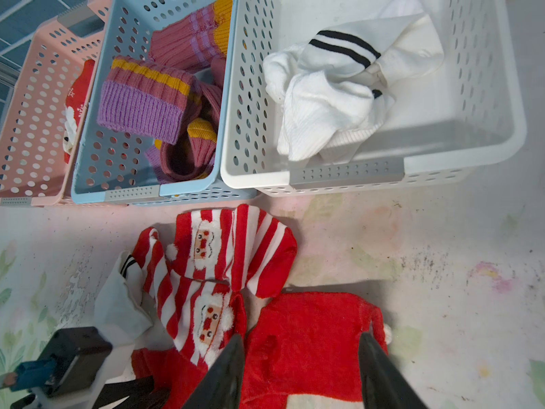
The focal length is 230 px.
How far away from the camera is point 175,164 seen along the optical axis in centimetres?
29.0

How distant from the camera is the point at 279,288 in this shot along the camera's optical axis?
9.23 inches

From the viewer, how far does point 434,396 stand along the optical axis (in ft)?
0.563

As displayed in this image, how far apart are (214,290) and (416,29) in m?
0.333

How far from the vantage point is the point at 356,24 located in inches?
8.66

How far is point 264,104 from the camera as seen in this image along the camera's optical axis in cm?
27.7

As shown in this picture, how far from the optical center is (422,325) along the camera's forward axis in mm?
186

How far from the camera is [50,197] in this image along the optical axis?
12.30 inches

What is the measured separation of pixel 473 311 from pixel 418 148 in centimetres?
14.3

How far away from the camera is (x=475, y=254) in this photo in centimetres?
18.0

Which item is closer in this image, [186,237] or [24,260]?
[186,237]

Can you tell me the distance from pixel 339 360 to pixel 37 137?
57.3 centimetres

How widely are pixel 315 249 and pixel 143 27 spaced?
1.343ft

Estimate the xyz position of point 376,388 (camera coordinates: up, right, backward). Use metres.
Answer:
(-0.054, 0.033, -0.068)

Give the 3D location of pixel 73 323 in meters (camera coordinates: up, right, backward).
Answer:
(-0.171, -0.304, -0.381)

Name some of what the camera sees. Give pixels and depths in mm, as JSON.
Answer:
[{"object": "baskets", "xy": [435, 112], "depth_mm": 217}]

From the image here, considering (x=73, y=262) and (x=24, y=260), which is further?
(x=24, y=260)

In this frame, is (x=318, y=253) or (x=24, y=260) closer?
(x=318, y=253)
